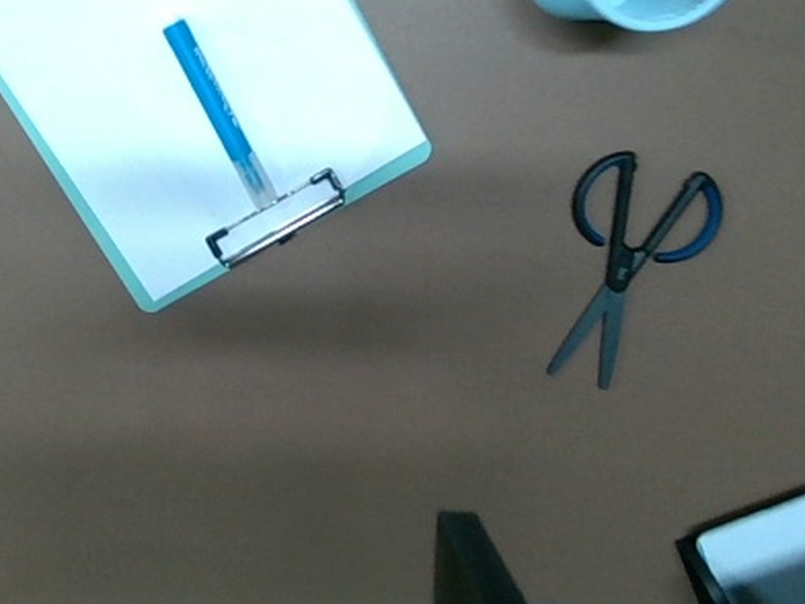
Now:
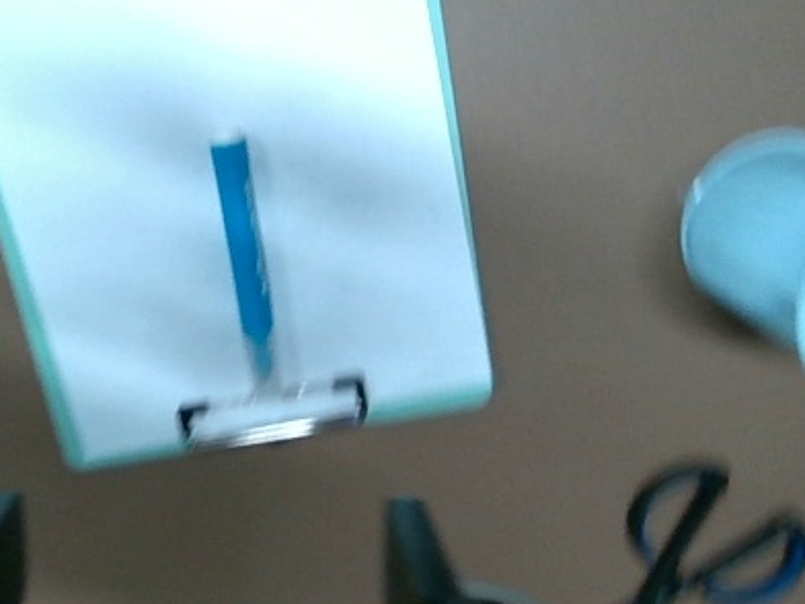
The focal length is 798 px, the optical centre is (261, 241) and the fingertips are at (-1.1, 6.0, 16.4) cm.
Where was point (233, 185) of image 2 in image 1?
[186, 52]
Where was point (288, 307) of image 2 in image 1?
[258, 132]
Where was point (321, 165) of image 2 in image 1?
[245, 21]
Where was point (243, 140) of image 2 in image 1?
[182, 19]
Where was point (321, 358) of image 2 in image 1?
[296, 166]
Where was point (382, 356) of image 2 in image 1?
[340, 147]
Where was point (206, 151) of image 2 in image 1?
[160, 35]
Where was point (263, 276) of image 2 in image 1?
[231, 112]
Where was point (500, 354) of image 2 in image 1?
[425, 116]
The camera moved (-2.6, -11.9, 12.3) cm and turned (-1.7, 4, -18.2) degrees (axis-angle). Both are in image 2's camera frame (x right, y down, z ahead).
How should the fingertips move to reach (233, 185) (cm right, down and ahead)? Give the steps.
In image 1: (186, 52)
Lens distortion: small
Without the rotation = (186, 52) rotated by (1.7, -4, 18.2) degrees = (197, 3)
Parallax in y = 3 - 185 = -182 px
Pixels from centre = 3 - 241 = -238 px
Depth = (focal length × move down - pixels from centre × move ahead) / parallax = (798 × (-11.9) - (-238) × 12.3) / (-182) = (-9496.2 - (-2927.4)) / (-182) = -6568.8 / (-182) = 36.1 cm
Right of the camera = (x - centre x) × depth / focal length = (233 - 261) × 36.1 / 798 = -1.3 cm
Down from the camera = (y - centre y) × depth / focal length = (185 - 241) × 36.1 / 798 = -2.5 cm
From the fingertips = (right, down, depth) - fingertips = (-1.3, -2.5, 36.1) - (-1.1, 6.0, 16.4) = (-0.2, -8.5, 19.7) cm
Between the fingers? no
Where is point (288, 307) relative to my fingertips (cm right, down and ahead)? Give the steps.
In image 1: (258, 132)
Lens distortion: small
Without the rotation = (258, 132) rotated by (1.7, -4, 18.2) degrees = (241, 104)
Parallax in y = 104 - 307 = -203 px
Pixels from centre = 104 - 241 = -137 px
Depth = (focal length × move down - pixels from centre × move ahead) / parallax = (798 × (-11.9) - (-137) × 12.3) / (-203) = (-9496.2 - (-1685.1)) / (-203) = -7811.1 / (-203) = 38.5 cm
Right of the camera = (x - centre x) × depth / focal length = (288 - 261) × 38.5 / 798 = 1.3 cm
Down from the camera = (y - centre y) × depth / focal length = (307 - 241) × 38.5 / 798 = 3.2 cm
From the fingertips = (right, down, depth) - fingertips = (1.3, 3.2, 38.5) - (-1.1, 6.0, 16.4) = (2.4, -2.8, 22.1) cm
Between the fingers? no
